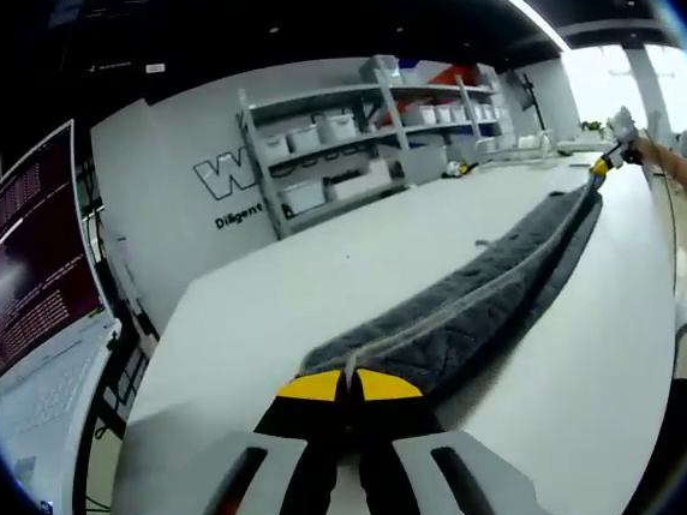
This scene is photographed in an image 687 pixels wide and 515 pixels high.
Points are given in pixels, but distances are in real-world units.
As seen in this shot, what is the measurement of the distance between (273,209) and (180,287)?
1.287 m

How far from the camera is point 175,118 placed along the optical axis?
6.556 ft

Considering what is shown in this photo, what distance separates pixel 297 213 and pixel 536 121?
494.8 cm

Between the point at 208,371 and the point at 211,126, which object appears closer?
the point at 208,371

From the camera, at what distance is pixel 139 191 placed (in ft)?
6.273

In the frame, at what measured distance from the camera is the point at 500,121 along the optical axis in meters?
3.665

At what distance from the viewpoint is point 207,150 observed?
2.243m

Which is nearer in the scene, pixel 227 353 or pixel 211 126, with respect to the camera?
pixel 227 353

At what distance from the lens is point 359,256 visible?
551 mm

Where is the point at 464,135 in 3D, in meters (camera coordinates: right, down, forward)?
(2.068, -2.115, 3.673)

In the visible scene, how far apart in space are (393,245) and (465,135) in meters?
4.261

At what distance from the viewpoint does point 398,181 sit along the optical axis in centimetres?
259.8

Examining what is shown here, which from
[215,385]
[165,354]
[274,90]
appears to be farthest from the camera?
[274,90]

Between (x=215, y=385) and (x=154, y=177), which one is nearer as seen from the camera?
(x=215, y=385)

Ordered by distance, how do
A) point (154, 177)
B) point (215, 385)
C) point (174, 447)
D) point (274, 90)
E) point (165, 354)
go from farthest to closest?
point (274, 90) > point (154, 177) > point (165, 354) > point (215, 385) > point (174, 447)

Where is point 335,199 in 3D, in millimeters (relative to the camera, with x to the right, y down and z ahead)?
(-80, -585, 2545)

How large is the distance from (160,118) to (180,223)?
1.237m

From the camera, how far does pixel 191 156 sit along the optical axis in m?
2.174

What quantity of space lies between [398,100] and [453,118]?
2.706 feet

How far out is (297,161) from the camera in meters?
2.689

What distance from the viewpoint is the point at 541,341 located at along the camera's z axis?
0.167 meters

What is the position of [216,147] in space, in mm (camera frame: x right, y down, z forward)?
(-1346, -1174, 2287)

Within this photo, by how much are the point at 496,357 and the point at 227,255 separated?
2.680 metres
